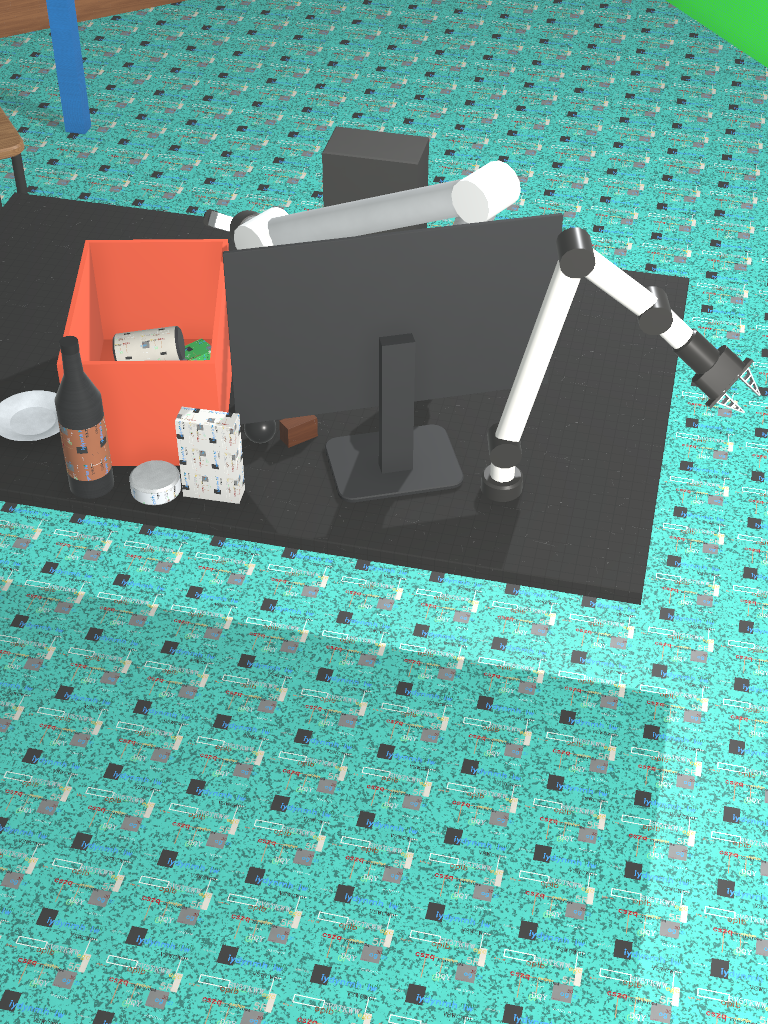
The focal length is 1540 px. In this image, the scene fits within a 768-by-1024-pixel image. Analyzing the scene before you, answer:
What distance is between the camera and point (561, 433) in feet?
9.061

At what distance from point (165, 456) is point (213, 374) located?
20.1 cm

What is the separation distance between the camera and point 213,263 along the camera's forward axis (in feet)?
9.361

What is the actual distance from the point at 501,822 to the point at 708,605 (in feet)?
2.570

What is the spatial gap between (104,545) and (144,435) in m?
1.042

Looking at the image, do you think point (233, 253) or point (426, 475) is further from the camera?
point (426, 475)

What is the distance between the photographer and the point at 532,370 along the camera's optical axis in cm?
245.3

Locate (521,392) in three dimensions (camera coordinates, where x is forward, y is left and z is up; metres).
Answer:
(2.484, -0.221, 0.192)

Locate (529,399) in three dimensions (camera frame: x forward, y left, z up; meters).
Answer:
(2.492, -0.235, 0.182)

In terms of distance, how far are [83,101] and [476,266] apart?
2.980 m

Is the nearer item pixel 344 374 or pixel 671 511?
pixel 344 374

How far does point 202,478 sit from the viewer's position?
8.514ft

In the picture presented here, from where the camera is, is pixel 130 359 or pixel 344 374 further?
pixel 130 359

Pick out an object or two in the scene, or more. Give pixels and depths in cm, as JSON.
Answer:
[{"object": "monitor", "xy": [386, 336], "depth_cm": 250.2}, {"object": "can", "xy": [149, 345], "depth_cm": 280.7}]

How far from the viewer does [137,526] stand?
3686mm

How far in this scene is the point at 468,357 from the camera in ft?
8.429

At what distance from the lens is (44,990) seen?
109.18 inches

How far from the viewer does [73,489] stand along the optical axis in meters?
2.627
